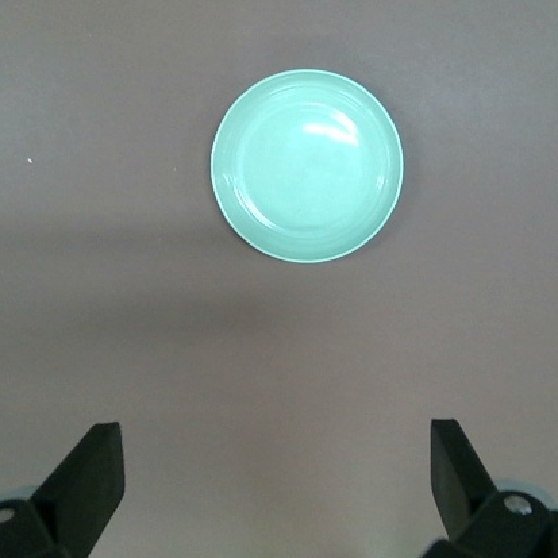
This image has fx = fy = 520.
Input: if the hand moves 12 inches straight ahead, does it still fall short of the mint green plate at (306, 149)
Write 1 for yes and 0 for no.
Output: 1
